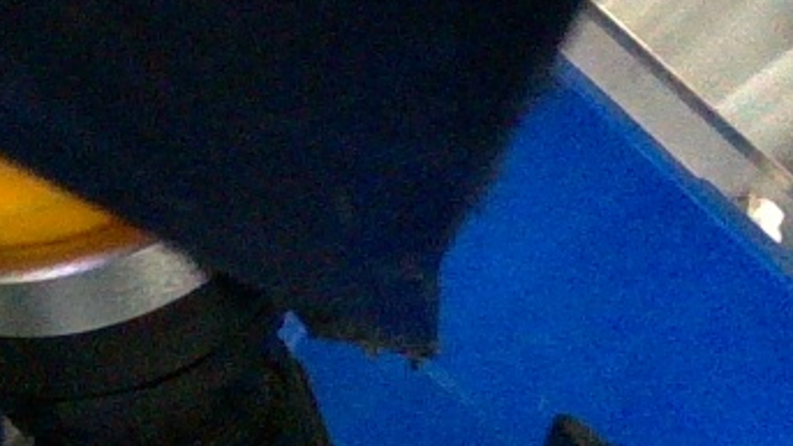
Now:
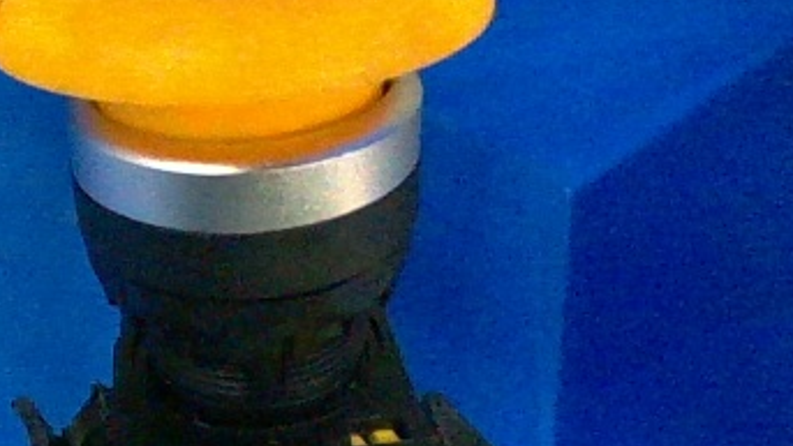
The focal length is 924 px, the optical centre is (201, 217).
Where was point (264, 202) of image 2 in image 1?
moved
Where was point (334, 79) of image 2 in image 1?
moved
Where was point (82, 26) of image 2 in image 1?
moved
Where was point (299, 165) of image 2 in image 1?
moved
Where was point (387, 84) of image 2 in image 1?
moved
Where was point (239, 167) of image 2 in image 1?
moved
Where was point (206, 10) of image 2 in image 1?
moved
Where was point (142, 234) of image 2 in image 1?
on the gripper
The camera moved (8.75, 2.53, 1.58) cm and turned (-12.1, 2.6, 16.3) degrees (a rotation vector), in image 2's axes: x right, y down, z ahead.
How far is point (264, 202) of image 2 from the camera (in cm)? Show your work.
Same point in image 1: it moved, so can't triangulate
Estimated depth ≈ 7.0 cm
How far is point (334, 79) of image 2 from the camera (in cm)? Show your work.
Same point in image 1: it moved, so can't triangulate
Estimated depth ≈ 6.6 cm
